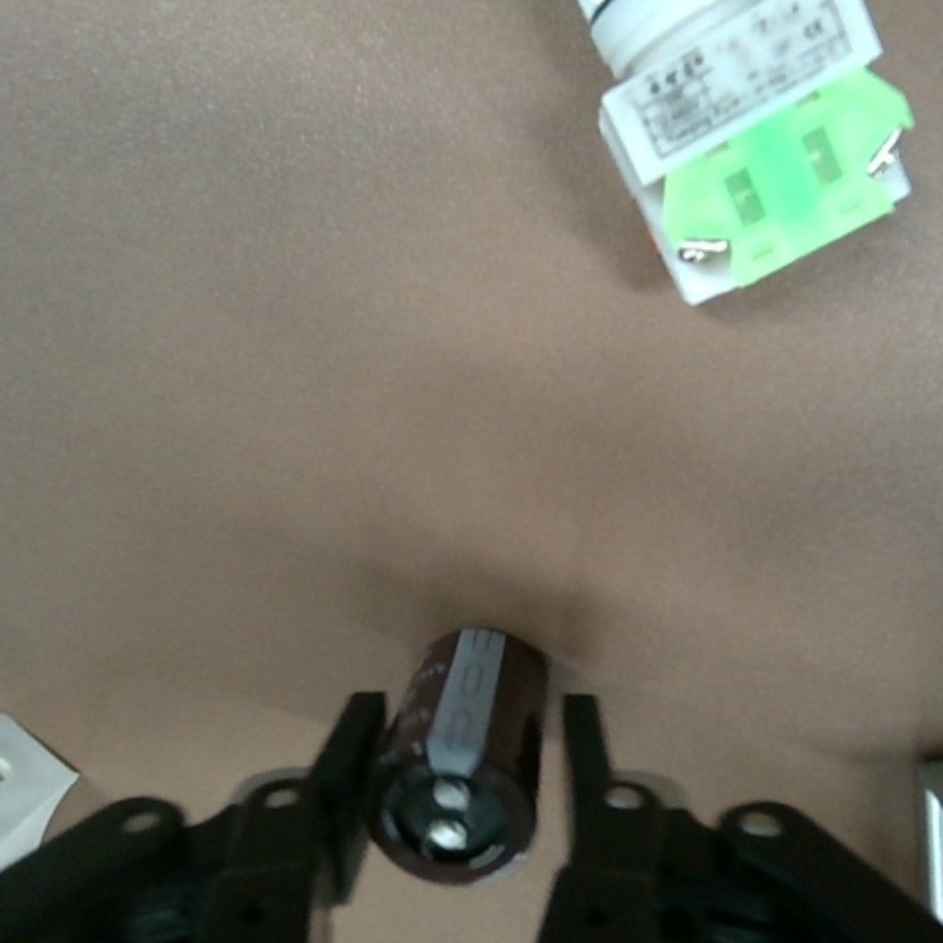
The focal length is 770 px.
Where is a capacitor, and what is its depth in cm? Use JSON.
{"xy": [454, 793], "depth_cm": 12.5}
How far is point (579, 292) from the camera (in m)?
0.142
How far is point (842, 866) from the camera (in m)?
0.100
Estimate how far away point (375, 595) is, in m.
0.163
